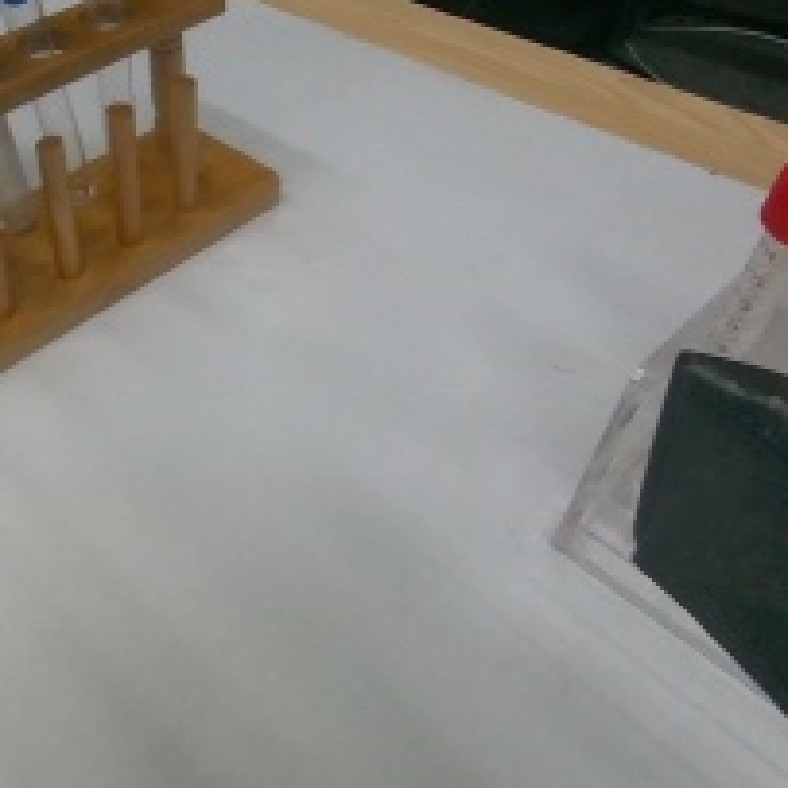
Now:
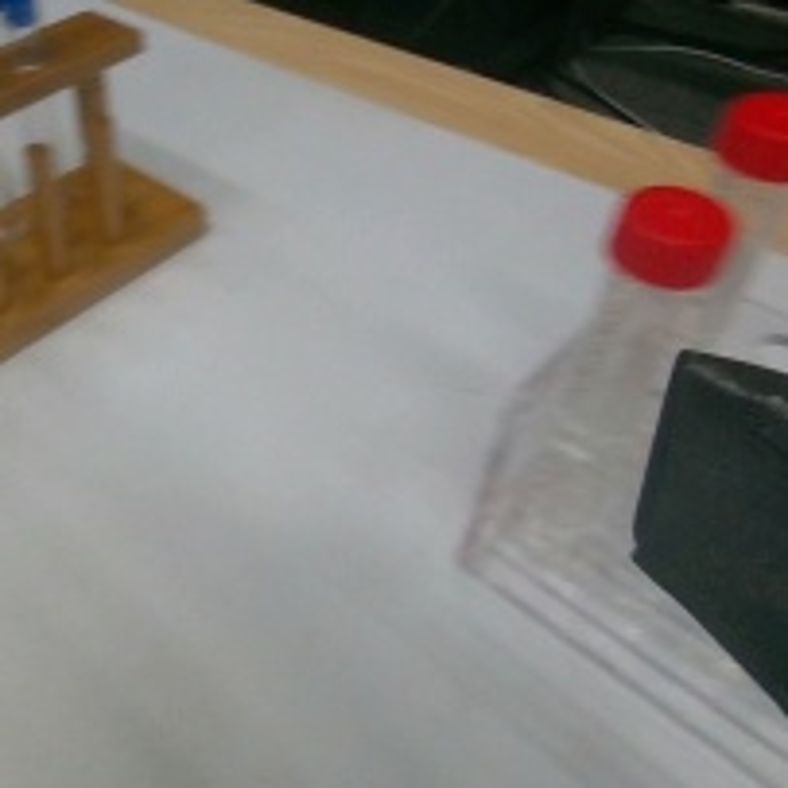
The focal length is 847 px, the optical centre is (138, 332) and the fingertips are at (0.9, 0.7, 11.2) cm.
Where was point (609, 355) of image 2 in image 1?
[744, 331]
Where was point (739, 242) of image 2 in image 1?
out of view
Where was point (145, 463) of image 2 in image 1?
[222, 435]
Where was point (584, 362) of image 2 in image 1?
[717, 338]
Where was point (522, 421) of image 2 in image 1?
[640, 397]
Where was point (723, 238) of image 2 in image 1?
out of view
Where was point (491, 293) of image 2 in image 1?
[578, 269]
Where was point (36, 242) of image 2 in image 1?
[109, 207]
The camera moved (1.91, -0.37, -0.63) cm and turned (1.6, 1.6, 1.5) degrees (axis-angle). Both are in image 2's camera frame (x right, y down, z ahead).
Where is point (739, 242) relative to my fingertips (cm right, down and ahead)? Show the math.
In image 1: out of view, so can't triangulate
Depth by eye ≈ 19.6 cm
Right of the camera ≈ 14.1 cm
Down from the camera ≈ -2.1 cm
From the fingertips = (right, down, depth) - fingertips = (14.1, -2.1, 19.6) - (0.9, 0.7, 11.2) = (13.2, -2.8, 8.4) cm
Between the fingers? no
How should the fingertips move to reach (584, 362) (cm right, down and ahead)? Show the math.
In image 1: (717, 338)
Lens distortion: small
Corrected for the turn = (717, 338) rotated by (-1.6, -1.6, -1.5) degrees = (683, 347)
Parallax in x = 683 - 584 = 99 px
Pixels from centre = 683 - 138 = 545 px
Depth = (focal length · move right - pixels from centre · move ahead) / parallax = (847 · 1.91 - 545 · (-0.63)) / 99 = (1617.77 - (-343.35)) / 99 = 1961.12 / 99 = 19.8 cm
Right of the camera = (x - centre x) · depth / focal length = (584 - 138) · 19.8 / 847 = 10.4 cm
Down from the camera = (y - centre y) · depth / focal length = (362 - 332) · 19.8 / 847 = 0.7 cm
From the fingertips = (right, down, depth) - fingertips = (10.4, 0.7, 19.8) - (0.9, 0.7, 11.2) = (9.5, 0.0, 8.6) cm
Between the fingers? no
